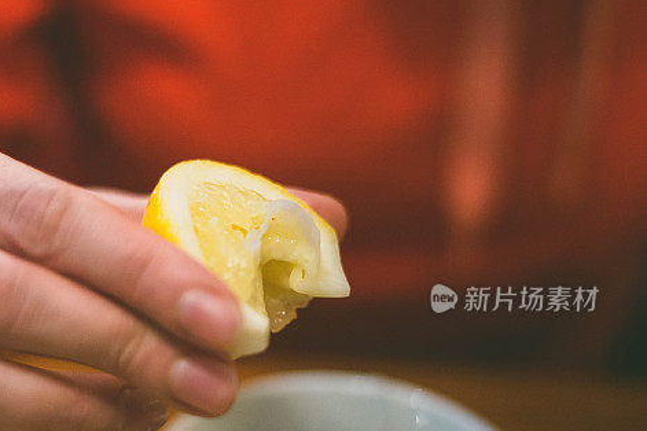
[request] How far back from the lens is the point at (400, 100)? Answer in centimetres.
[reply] Depth: 46.6 cm.
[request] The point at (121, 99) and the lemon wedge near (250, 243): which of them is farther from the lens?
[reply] The point at (121, 99) is deeper.
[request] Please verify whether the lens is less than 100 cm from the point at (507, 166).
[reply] yes
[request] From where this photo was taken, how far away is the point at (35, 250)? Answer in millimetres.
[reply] It's roughly 271 mm from the lens.
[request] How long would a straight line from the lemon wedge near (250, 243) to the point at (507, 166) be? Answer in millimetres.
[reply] They're about 230 mm apart.
